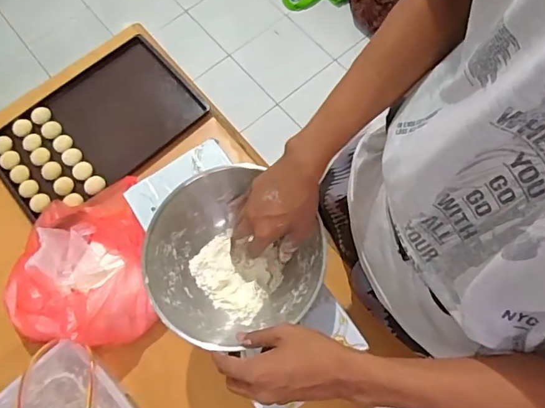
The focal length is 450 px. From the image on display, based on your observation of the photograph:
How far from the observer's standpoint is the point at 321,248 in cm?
55.3

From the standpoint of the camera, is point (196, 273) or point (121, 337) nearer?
point (196, 273)

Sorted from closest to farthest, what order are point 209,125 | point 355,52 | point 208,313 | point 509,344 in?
1. point 509,344
2. point 208,313
3. point 209,125
4. point 355,52

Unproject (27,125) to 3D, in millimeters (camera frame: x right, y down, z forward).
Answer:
(-471, -154, 864)

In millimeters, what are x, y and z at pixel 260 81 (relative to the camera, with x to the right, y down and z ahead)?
(-46, -482, 1692)

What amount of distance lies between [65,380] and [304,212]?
43.3 cm

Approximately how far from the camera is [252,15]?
6.534 feet

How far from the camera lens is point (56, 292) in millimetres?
705

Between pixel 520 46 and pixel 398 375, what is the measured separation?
295 millimetres

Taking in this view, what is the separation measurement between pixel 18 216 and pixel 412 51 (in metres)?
0.729

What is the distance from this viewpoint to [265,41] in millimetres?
1796

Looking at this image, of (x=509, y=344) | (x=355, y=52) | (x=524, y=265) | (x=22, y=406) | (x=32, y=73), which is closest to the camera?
(x=524, y=265)

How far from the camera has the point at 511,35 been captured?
27.2 centimetres

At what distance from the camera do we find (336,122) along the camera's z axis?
0.469m

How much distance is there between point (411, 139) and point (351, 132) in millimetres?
66

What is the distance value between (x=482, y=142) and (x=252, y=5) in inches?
75.10

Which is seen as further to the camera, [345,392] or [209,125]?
[209,125]

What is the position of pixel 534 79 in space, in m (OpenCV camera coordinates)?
(0.144, -0.069, 0.234)

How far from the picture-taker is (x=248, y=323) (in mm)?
580

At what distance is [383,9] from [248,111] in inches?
25.93

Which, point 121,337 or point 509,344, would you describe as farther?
point 121,337

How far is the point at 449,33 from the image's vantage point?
42.6 cm

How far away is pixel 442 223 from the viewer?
394mm
